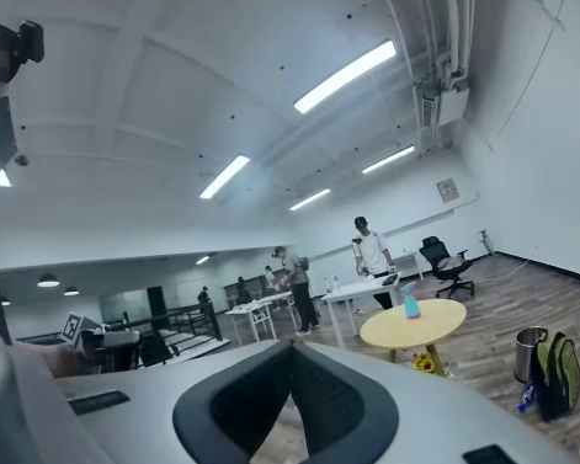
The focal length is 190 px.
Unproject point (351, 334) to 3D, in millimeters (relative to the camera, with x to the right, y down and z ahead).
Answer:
(1074, 1759, 2878)

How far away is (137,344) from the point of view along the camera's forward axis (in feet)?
0.94

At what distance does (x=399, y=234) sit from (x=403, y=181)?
172.5cm

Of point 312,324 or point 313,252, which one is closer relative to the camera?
point 312,324

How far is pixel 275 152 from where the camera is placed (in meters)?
4.09

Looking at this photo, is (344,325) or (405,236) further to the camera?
(405,236)

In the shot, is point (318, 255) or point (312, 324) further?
point (318, 255)

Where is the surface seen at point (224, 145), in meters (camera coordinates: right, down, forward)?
(-1.386, -1.860, 3.726)

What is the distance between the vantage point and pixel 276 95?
9.482 ft

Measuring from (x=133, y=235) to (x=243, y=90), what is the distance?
3725 mm

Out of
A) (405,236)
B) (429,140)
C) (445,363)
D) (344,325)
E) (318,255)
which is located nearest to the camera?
(445,363)

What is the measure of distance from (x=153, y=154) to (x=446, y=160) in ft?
25.23

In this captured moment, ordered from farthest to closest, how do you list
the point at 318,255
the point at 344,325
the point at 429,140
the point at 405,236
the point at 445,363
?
1. the point at 318,255
2. the point at 405,236
3. the point at 429,140
4. the point at 344,325
5. the point at 445,363

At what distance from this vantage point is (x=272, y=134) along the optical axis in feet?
12.44

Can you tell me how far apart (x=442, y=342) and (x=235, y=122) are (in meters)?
4.68

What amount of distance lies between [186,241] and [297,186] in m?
3.73

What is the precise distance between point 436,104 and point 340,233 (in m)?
4.96

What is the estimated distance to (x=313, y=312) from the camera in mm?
3828

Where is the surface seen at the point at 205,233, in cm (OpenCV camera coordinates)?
(-234.0, 1.5, 489.2)

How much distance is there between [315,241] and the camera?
24.458 feet

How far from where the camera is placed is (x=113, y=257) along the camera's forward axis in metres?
3.03

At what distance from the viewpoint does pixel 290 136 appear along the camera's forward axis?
3696 mm

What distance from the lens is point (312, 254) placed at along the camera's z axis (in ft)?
24.93
